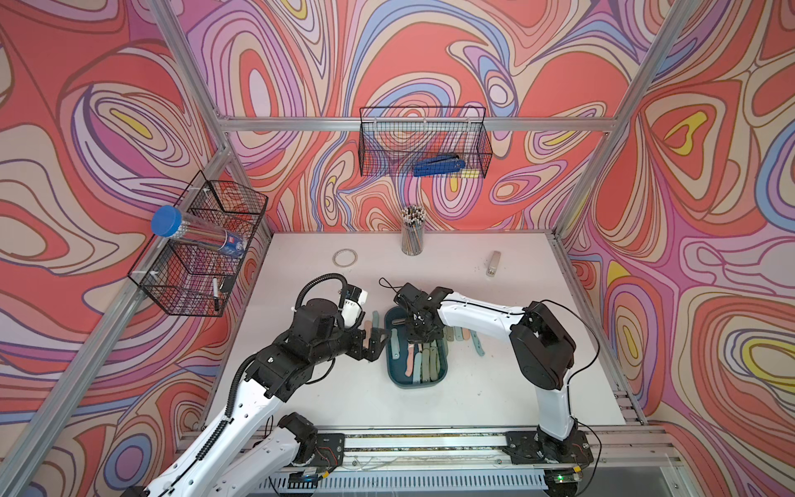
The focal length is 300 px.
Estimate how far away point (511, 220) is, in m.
1.243
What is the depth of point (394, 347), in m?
0.916
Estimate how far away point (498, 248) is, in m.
1.181
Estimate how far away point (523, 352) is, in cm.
50.5
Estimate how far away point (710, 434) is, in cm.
66.1
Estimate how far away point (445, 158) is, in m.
0.896
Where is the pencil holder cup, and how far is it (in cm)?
(413, 217), 101.8 cm
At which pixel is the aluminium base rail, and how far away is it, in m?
(376, 449), 0.759 m
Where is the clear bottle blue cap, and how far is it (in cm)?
(168, 221), 63.3 cm
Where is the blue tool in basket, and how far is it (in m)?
(449, 163), 0.922 m
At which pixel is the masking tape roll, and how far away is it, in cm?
(345, 258), 115.1 cm
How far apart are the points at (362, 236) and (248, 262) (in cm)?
43.8
